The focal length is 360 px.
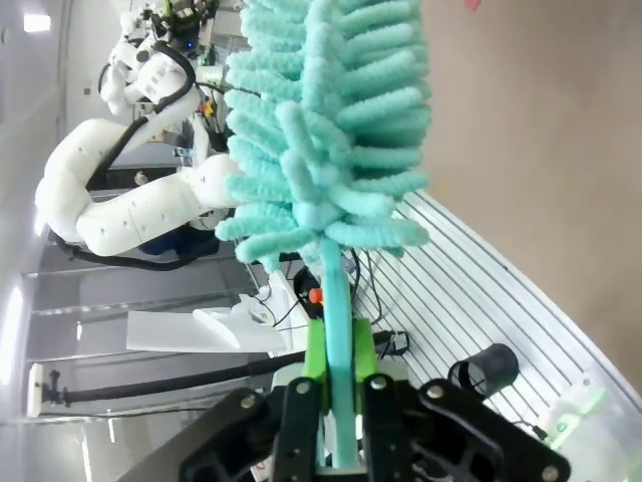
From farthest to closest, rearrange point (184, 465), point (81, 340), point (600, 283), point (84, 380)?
point (81, 340) → point (84, 380) → point (600, 283) → point (184, 465)

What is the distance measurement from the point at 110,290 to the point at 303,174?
3.925 meters

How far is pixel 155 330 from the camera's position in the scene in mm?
806

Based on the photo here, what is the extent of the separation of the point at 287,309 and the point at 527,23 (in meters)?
0.903

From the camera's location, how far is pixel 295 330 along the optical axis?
0.976 metres

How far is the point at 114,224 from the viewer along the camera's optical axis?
0.616 metres

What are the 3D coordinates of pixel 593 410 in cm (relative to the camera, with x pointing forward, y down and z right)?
(37.6, 23.1, 39.0)

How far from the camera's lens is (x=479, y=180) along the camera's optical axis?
41.3cm

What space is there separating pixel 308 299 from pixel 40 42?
455.5 cm

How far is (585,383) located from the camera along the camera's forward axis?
396 mm

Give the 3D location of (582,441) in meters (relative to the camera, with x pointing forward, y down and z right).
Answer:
(0.340, 0.255, 0.346)

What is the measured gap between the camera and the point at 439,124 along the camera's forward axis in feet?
1.504

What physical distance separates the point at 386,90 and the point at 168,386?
494 millimetres

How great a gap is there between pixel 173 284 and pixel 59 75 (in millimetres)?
3716

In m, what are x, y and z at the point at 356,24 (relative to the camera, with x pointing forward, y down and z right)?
(0.104, -0.075, 0.012)

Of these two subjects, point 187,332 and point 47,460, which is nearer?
point 187,332

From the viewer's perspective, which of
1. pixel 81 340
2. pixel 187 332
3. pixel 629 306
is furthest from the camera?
pixel 81 340

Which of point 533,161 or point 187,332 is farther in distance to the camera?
point 187,332

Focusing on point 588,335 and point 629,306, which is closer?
point 629,306

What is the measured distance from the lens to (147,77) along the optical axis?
0.750 meters

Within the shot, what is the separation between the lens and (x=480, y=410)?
0.285 ft

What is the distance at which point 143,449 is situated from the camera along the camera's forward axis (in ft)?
6.913

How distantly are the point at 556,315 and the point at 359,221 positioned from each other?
1.624 ft
